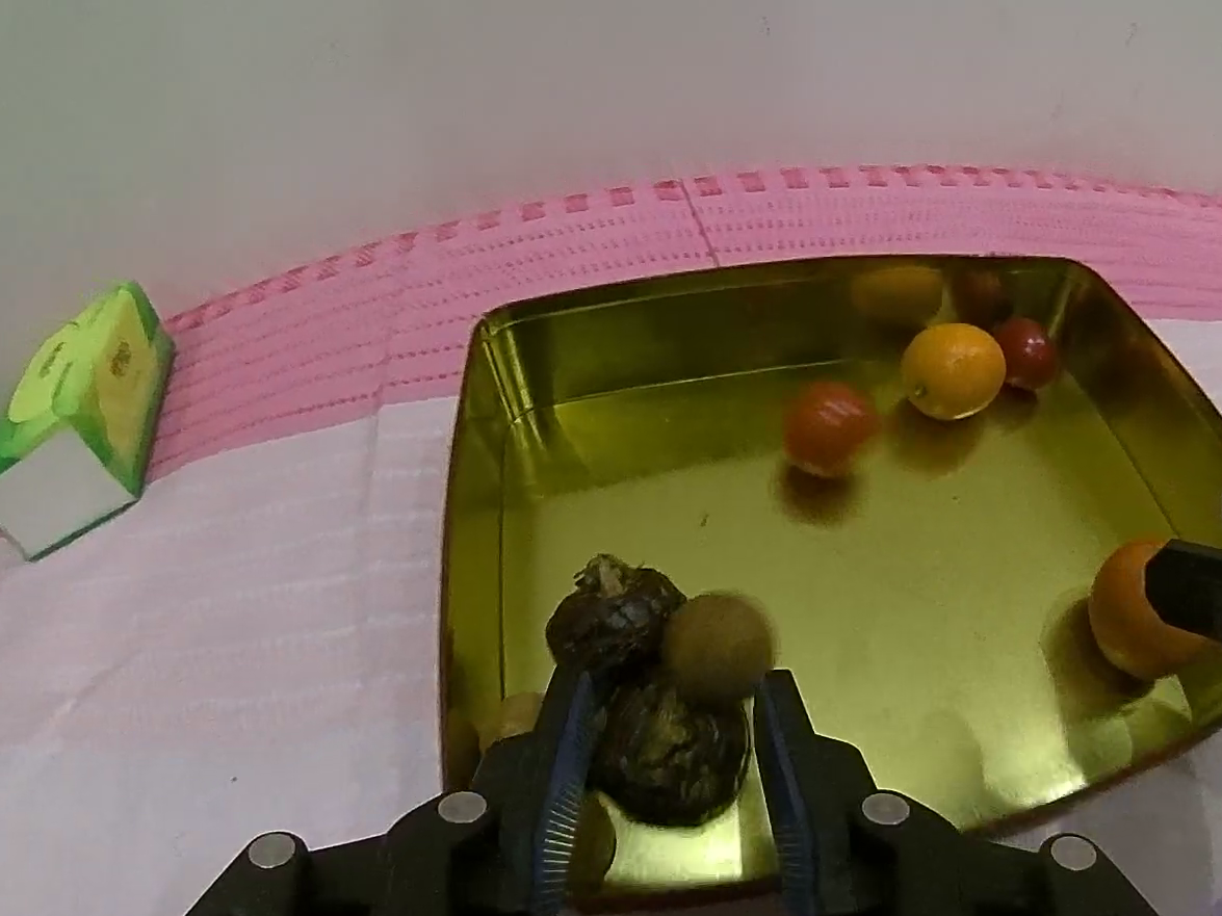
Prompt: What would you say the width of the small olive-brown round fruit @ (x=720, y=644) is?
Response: 23 mm.

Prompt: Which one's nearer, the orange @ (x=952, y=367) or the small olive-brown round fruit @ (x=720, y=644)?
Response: The small olive-brown round fruit.

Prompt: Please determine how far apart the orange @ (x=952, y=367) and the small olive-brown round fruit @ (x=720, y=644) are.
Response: 132 mm.

